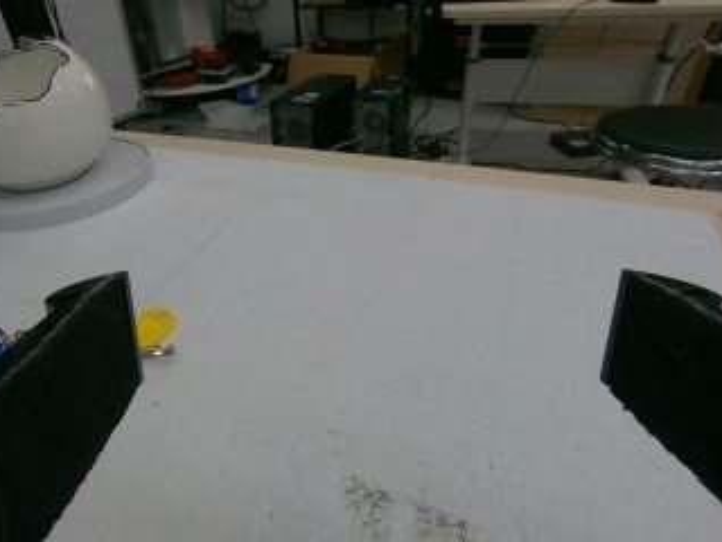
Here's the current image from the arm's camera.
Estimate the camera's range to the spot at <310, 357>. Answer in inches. 9.6 inches
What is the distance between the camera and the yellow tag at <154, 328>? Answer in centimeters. 25.7 centimeters
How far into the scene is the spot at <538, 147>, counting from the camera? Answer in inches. 83.5 inches
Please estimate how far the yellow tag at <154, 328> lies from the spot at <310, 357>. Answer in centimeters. 8.8 centimeters
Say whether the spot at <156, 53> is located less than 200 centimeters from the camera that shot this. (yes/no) no
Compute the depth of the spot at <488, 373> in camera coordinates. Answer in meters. 0.237 meters
